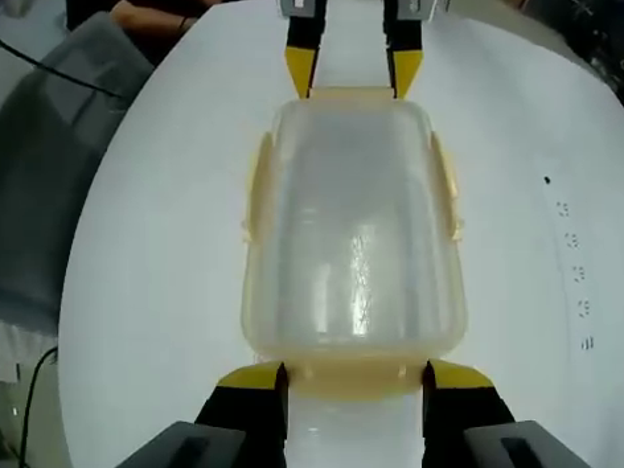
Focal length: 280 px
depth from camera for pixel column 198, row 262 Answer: 9.4 in
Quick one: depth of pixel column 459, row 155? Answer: 10.7 in
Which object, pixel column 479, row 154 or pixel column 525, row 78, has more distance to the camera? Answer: pixel column 525, row 78
